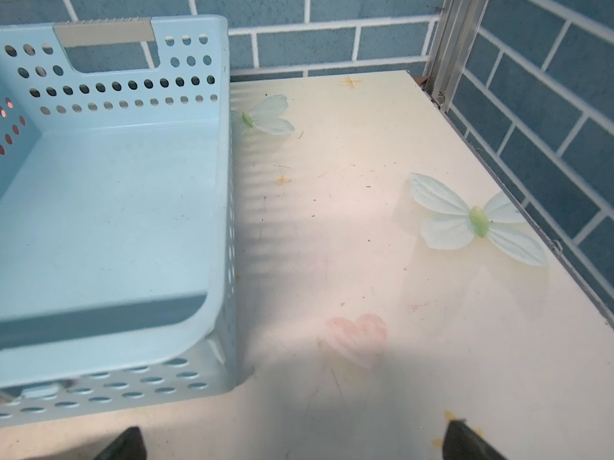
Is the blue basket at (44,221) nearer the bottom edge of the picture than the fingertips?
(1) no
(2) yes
1
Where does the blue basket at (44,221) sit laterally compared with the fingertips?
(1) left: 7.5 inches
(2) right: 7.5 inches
1
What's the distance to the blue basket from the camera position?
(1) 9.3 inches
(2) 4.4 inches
1
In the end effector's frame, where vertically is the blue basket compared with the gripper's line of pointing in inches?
Up: 0.4 inches
